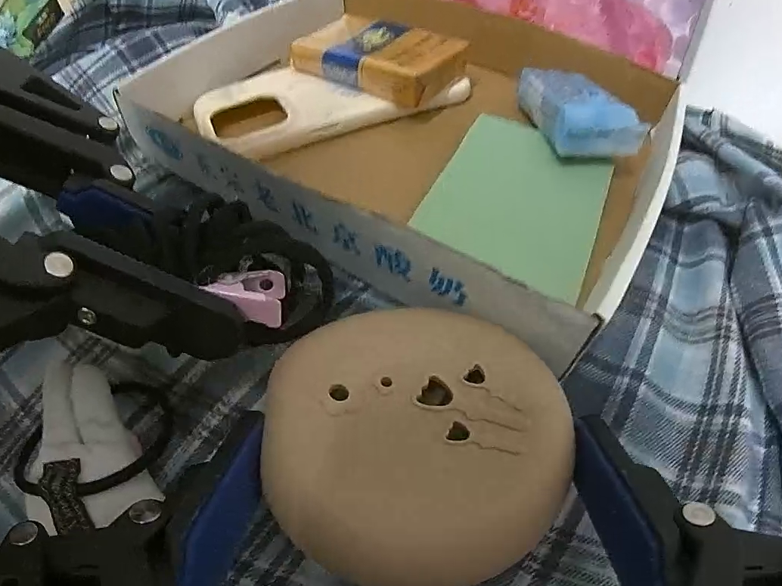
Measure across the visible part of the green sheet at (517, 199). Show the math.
True size ≈ 6.8 cm
Endpoints: (446, 165), (595, 236)
Size in pixels = √((595 - 446)² + (236 - 165)²) = 165 px
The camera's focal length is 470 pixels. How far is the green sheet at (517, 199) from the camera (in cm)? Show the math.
Depth = focal length × true size / size in pixels = 470 × 6.8 / 165 = 19.4 cm
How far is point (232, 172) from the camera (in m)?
0.156
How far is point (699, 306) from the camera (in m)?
0.163
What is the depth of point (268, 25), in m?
0.240
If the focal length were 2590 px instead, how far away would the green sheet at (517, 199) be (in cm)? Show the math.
Depth = focal length × true size / size in pixels = 2590 × 6.8 / 165 = 106.7 cm
